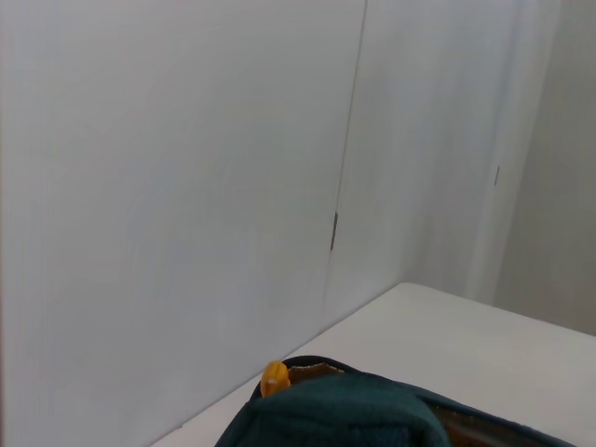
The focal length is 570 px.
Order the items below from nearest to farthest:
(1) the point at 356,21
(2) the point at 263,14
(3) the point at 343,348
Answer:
(2) the point at 263,14, (1) the point at 356,21, (3) the point at 343,348

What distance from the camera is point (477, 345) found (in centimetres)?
69.3

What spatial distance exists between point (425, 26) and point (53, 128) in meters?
0.502

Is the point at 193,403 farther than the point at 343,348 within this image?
No

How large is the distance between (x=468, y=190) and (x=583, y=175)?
540 millimetres

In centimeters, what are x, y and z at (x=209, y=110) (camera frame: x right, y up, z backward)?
(-5.7, 7.9, -38.9)

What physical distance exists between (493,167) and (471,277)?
25.7 cm

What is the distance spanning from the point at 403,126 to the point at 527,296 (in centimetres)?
102.3

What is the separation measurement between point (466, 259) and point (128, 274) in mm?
922

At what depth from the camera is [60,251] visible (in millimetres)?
316

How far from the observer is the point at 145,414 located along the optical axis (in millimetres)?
419

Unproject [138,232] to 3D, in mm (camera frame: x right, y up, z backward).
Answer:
(-98, -4, -363)

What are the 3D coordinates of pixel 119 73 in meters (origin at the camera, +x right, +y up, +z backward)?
(-0.096, 0.086, -0.320)

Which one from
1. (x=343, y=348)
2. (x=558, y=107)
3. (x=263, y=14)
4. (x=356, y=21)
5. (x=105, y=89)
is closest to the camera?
(x=105, y=89)

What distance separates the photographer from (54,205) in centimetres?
30.6

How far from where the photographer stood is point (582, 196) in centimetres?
141.3

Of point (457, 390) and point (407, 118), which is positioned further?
point (407, 118)

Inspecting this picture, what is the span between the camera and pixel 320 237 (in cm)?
58.2

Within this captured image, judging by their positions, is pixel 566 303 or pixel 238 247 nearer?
pixel 238 247

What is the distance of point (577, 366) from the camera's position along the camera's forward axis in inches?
26.86

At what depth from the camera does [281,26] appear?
43.5 cm

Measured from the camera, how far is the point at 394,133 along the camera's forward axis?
0.674m

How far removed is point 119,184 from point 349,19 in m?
0.287
